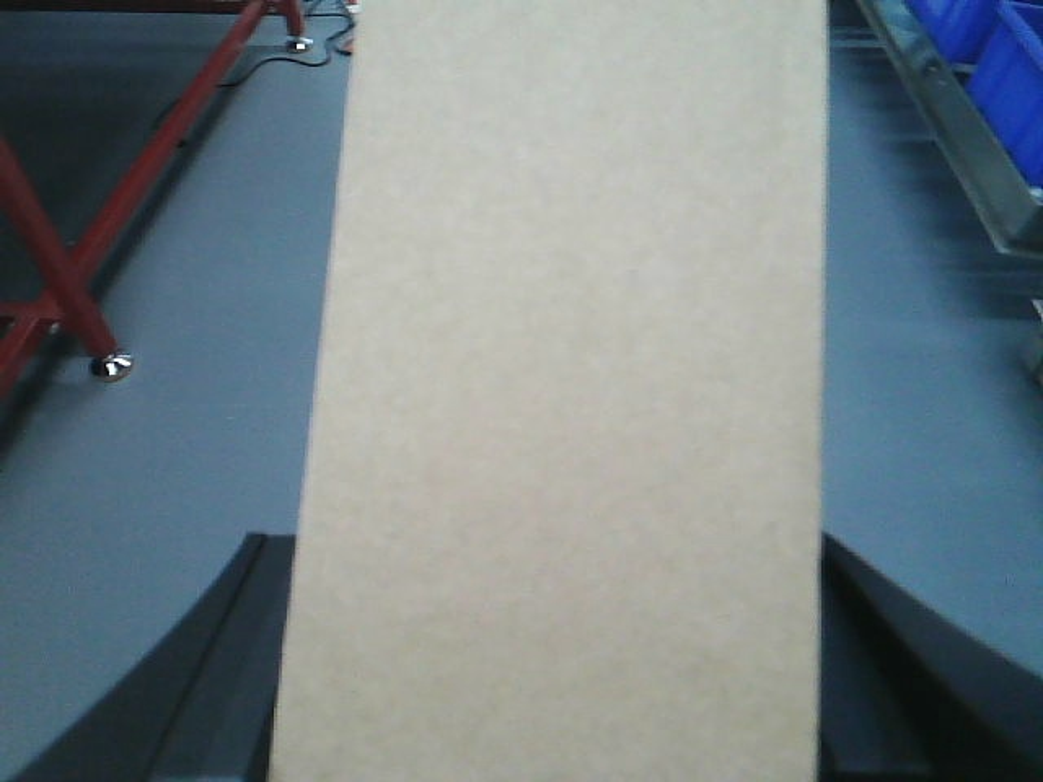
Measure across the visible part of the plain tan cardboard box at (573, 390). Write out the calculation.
Physical size ≈ 4.9 cm
Opposite edges: (317, 387), (821, 394)
Size in the image = √((821 − 317)² + (394 − 387)²) = 504 px
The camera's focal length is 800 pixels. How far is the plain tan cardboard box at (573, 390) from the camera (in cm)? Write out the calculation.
Distance from the camera = focal length × physical size / size in the image = 800 × 4.9 / 504 = 7.8 cm
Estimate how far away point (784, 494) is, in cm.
7.8
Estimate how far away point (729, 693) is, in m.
0.075
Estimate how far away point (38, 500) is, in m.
1.096
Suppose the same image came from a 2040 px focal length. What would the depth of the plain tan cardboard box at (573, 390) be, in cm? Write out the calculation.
Distance from the camera = focal length × physical size / size in the image = 2040 × 4.9 / 504 = 19.8 cm
